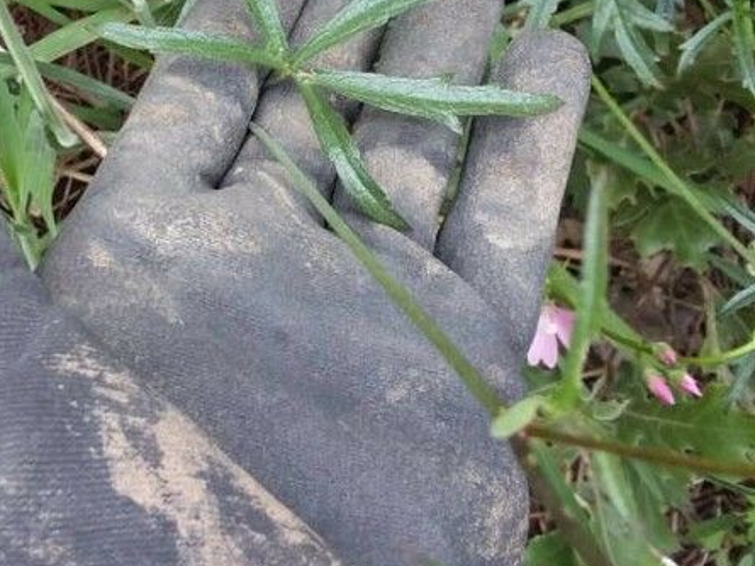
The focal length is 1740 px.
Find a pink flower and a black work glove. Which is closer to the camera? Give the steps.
Pink flower: pixel (550, 336), depth ~ 41.0 cm
Black work glove: pixel (192, 314), depth ~ 35.5 cm
Depths: 35.5 < 41.0
Answer: black work glove
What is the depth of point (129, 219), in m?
0.36
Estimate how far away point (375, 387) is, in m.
0.36
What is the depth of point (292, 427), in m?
0.35
